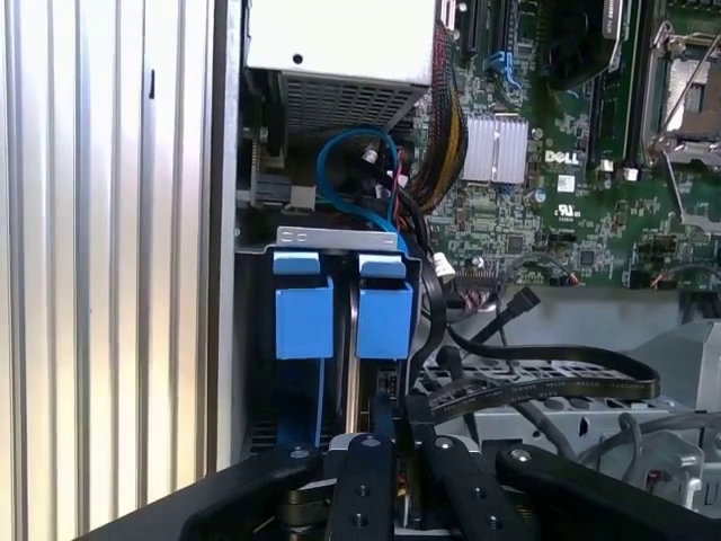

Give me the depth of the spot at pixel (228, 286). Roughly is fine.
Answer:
Approximately 144 millimetres
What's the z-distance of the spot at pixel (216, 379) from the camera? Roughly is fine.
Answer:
Approximately 147 millimetres
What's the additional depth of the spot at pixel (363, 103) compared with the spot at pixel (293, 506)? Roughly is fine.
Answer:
Approximately 70 millimetres
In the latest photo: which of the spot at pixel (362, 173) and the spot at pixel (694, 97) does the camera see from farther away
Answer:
The spot at pixel (694, 97)
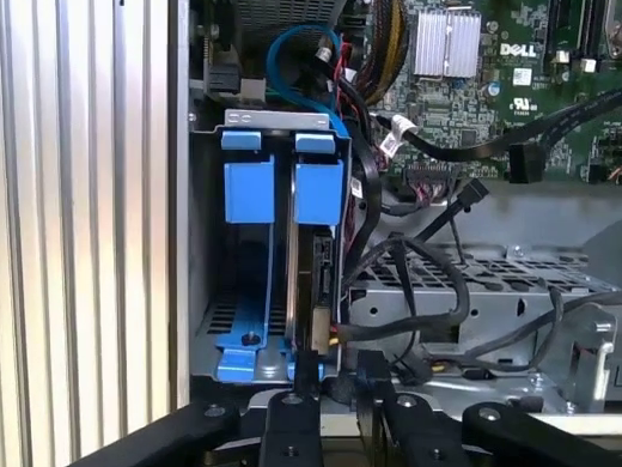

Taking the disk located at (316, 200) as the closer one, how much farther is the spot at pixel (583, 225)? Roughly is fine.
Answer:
Approximately 171 millimetres
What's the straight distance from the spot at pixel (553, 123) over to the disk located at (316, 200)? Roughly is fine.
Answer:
Approximately 231 millimetres
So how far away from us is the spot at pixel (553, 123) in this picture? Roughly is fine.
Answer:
Approximately 344 millimetres
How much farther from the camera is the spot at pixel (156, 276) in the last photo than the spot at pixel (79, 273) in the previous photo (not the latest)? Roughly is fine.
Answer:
71 millimetres
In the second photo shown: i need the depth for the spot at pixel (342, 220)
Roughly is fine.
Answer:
Approximately 213 millimetres
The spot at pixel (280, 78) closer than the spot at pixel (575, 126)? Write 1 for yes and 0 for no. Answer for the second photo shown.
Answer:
1
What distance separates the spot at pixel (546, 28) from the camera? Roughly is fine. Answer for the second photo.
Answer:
Approximately 330 millimetres
